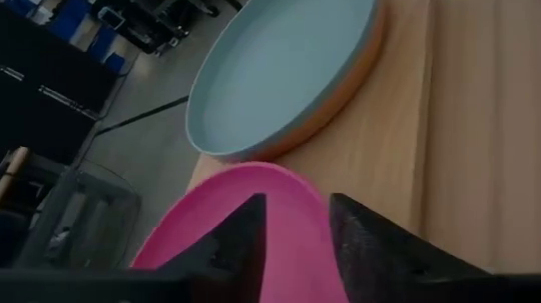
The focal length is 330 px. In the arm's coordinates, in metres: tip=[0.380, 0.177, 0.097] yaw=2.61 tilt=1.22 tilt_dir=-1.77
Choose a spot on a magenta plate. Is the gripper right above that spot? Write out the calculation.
Magenta plate: pixel (294, 233)
Where the gripper would land: (421, 288)
Offset right in the picture ≈ -0.042 m
Offset up in the picture ≈ 0.026 m
Picture right, in the arm's axes = (cos(yaw), sin(yaw)) = (cos(2.61), sin(2.61)) = (-0.862, 0.507)
Picture up, in the arm's axes = (-sin(yaw), cos(yaw)) = (-0.507, -0.862)
Move = offset right · picture right + offset up · picture up = -0.042 · (-0.862, 0.507) + 0.026 · (-0.507, -0.862) = (0.023, -0.044) m
Goal = tip + move = (0.380, 0.177) + (0.023, -0.044) = (0.403, 0.133) m
Length of the move = √(0.023² + (-0.044)²) = 0.050 m
Lined up (within 0.02 m)? 0.050 ≥ 0.02, so no
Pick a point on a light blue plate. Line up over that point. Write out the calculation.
Light blue plate: pixel (288, 56)
Where the gripper would land: (421, 288)
Offset right in the picture ≈ -0.031 m
Offset up in the picture ≈ 0.178 m
Picture right, in the arm's axes = (cos(yaw), sin(yaw)) = (cos(2.61), sin(2.61)) = (-0.862, 0.507)
Picture up, in the arm's axes = (-sin(yaw), cos(yaw)) = (-0.507, -0.862)
Move = offset right · picture right + offset up · picture up = -0.031 · (-0.862, 0.507) + 0.178 · (-0.507, -0.862) = (-0.064, -0.169) m
Goal = tip + move = (0.380, 0.177) + (-0.064, -0.169) = (0.316, 0.008) m
Length of the move = √((-0.064)² + (-0.169)²) = 0.181 m
Lined up already (within 0.02 m)? 0.181 ≥ 0.02, so no
